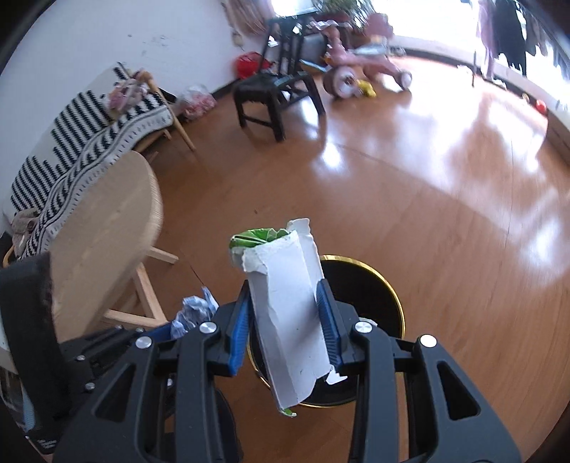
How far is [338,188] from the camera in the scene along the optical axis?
2.552ft

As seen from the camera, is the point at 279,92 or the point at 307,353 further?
the point at 279,92

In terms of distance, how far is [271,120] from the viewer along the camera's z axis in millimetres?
959

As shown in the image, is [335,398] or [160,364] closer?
[160,364]

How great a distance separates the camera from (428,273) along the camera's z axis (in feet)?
1.737

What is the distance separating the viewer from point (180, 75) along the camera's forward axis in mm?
1418

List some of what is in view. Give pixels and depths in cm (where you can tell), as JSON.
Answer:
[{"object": "light tabletop", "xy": [106, 228], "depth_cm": 29.0}, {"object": "bin", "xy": [393, 297], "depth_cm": 29.8}, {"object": "striped blanket", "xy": [82, 149]}, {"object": "flattened carton", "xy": [288, 314], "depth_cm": 10.8}]

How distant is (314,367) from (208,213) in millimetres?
869

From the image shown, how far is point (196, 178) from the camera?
1.075 m

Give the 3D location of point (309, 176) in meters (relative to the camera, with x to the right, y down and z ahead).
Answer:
(0.092, -0.230, 0.851)

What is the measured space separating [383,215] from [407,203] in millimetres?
108

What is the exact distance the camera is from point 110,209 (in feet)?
1.055

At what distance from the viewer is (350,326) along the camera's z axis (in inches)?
3.19

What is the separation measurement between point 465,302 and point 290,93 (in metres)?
1.134

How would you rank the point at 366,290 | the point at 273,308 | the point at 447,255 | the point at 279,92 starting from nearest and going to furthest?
the point at 273,308, the point at 366,290, the point at 447,255, the point at 279,92

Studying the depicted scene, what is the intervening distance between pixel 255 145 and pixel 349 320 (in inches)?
44.95

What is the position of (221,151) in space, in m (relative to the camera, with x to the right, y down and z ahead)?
(-0.371, -0.470, 1.157)

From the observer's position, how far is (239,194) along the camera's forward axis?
89.9cm
